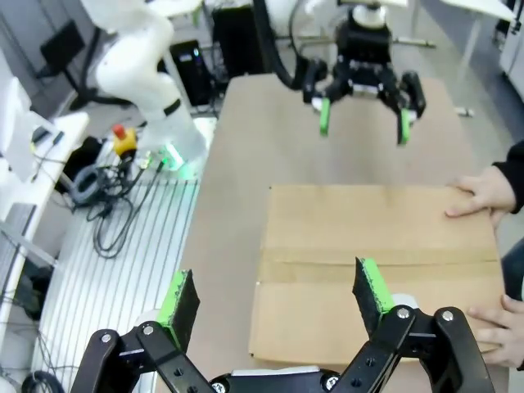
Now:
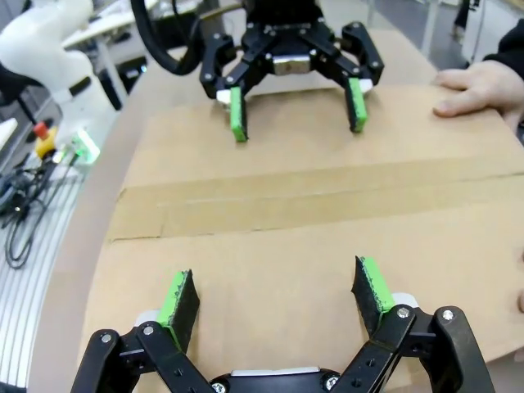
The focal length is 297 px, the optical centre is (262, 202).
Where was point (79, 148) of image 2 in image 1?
[164, 157]
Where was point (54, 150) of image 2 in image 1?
[134, 150]
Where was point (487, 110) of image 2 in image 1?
[482, 211]
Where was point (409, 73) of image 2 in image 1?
[445, 135]
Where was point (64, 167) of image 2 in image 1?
[150, 172]
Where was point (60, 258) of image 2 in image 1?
[183, 267]
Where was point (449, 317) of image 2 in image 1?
on the gripper
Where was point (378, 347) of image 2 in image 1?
on the gripper
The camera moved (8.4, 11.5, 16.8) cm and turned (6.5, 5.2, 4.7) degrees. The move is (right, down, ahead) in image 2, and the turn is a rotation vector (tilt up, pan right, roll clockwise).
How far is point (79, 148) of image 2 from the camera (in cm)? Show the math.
Same point in image 1: (164, 157)
Lens distortion: too large to triangulate
Depth: about 60.0 cm
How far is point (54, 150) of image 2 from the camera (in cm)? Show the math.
Same point in image 1: (134, 150)
Lens distortion: too large to triangulate
Depth: about 68.1 cm
